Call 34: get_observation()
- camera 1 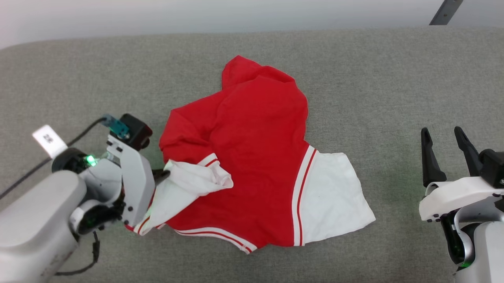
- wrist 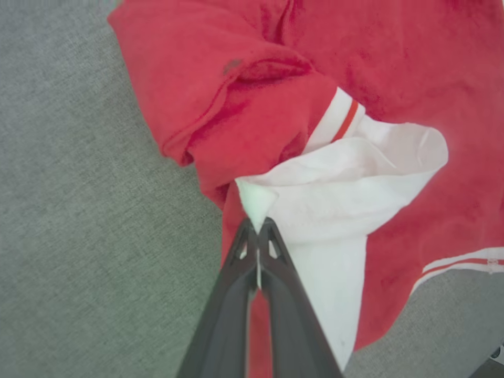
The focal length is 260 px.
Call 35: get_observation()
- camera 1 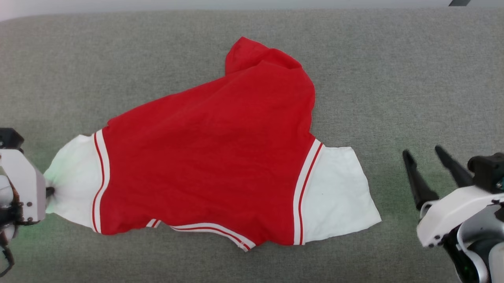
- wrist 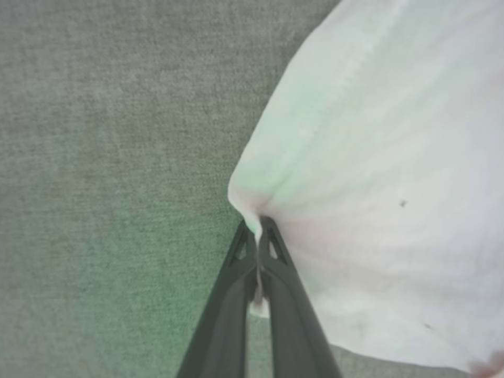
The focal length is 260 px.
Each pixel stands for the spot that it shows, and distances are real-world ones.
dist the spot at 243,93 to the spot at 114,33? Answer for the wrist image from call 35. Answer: About 4.2 centimeters
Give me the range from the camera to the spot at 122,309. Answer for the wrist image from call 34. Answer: About 13.5 centimeters
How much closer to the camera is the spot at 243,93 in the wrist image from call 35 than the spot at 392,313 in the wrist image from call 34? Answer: 6.0 centimeters
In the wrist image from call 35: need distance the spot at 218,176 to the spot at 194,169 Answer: About 0.8 centimeters
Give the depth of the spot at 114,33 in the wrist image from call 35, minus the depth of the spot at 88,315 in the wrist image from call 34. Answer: -5.8 centimeters
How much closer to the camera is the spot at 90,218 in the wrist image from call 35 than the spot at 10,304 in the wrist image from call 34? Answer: 3.9 centimeters
